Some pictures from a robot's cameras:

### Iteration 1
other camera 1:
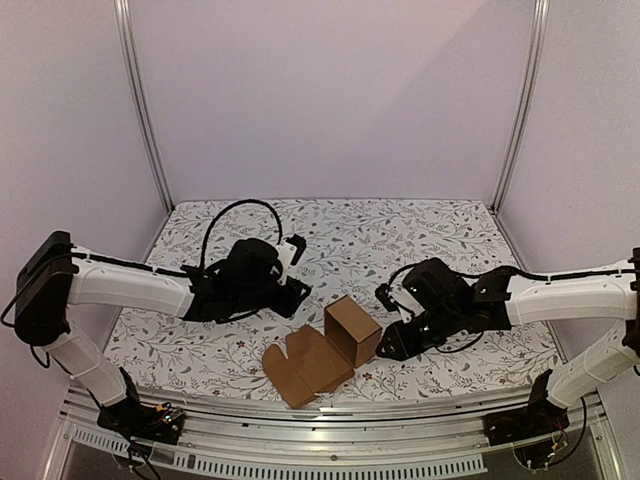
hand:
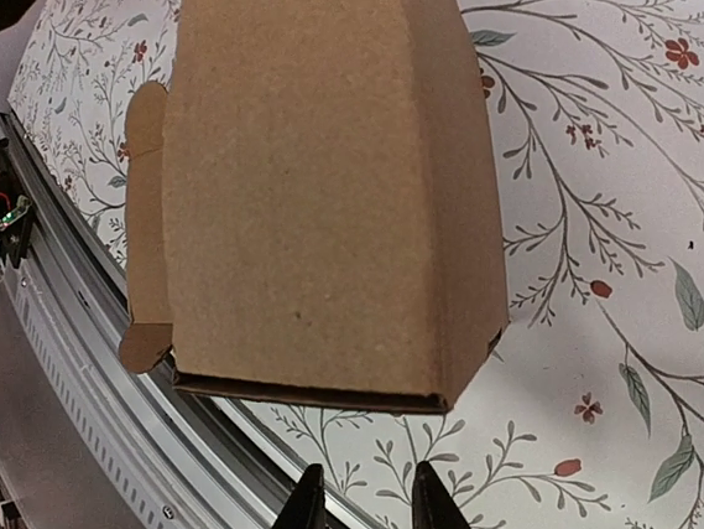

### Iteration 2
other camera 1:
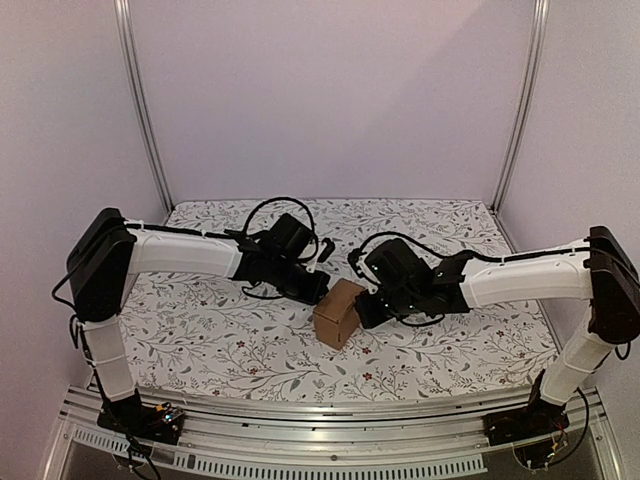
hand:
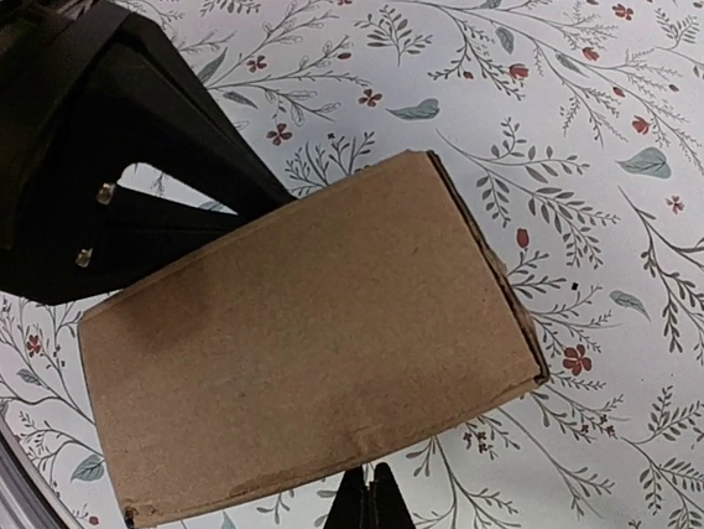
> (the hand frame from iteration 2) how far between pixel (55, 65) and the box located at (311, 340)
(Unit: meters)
0.07 m
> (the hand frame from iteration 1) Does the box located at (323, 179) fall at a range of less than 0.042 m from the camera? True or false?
False.
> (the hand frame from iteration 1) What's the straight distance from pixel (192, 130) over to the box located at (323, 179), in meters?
It's about 0.03 m.
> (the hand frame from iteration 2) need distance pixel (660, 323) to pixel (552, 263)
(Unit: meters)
roughly 0.06 m
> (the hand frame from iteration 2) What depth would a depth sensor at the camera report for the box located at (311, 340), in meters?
The camera is 0.09 m from the box located at (311, 340).
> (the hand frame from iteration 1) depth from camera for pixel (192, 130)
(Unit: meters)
Depth: 0.08 m.
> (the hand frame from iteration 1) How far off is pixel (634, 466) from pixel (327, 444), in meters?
Looks like 0.13 m.
